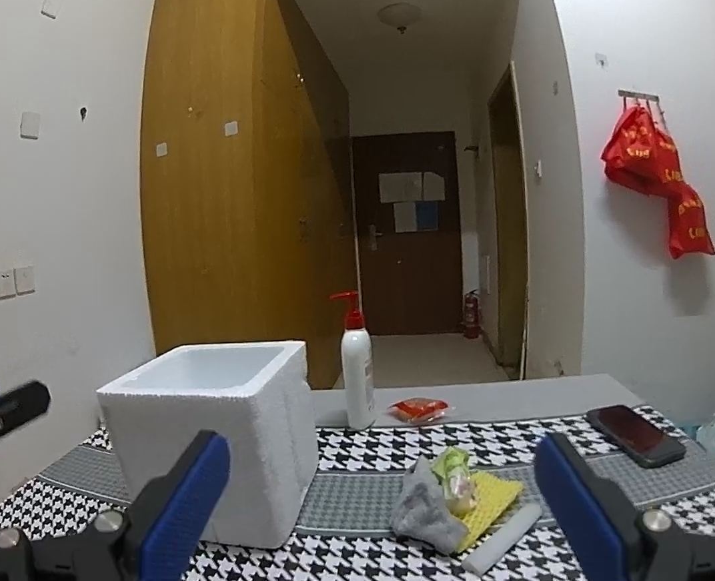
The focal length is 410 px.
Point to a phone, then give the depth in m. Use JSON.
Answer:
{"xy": [634, 435], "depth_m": 0.423}

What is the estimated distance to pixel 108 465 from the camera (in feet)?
1.57

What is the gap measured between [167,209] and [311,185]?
1.07m

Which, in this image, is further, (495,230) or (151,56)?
(495,230)

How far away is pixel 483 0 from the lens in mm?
2105

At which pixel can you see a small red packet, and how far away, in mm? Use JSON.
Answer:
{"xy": [421, 409], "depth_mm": 583}

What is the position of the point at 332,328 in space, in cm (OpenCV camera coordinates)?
(-18.4, 27.8, 299.4)

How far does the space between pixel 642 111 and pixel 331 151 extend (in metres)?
2.38

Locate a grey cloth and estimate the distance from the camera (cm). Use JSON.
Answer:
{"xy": [424, 512], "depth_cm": 32.8}

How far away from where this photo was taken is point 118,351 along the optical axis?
1.50 metres

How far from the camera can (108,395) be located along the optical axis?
12.64 inches

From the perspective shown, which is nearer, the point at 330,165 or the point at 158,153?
the point at 158,153

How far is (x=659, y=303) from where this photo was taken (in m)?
1.31

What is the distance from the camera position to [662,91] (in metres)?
1.19

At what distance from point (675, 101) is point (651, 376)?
1.19 metres

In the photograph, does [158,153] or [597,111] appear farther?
[158,153]

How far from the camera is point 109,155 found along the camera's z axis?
1.45 m

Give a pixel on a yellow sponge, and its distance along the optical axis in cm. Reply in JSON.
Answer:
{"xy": [494, 499], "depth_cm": 35.7}

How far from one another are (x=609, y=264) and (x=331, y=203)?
2.18m

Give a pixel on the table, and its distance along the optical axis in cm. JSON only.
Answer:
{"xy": [547, 395], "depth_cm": 62.5}

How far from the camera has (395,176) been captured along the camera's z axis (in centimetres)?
403.7

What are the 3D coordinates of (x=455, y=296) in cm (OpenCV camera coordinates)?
(99.7, 5.6, 410.9)

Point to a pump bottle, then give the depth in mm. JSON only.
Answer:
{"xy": [359, 375], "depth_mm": 570}
